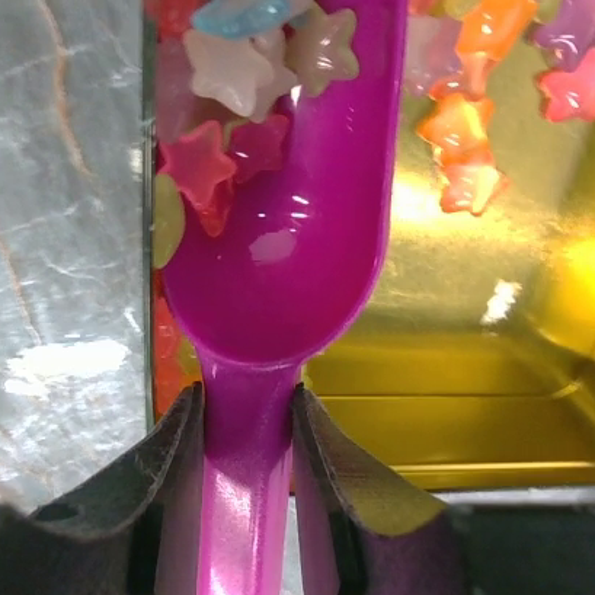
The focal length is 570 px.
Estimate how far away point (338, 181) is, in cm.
12.8
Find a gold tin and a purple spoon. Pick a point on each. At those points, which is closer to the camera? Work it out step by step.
Gold tin: pixel (537, 344), depth ≈ 22.9 cm
Purple spoon: pixel (262, 294), depth ≈ 13.0 cm
Comparison: 13.0 < 22.9
Closer: purple spoon
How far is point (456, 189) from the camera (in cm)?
18.2
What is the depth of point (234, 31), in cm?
11.9
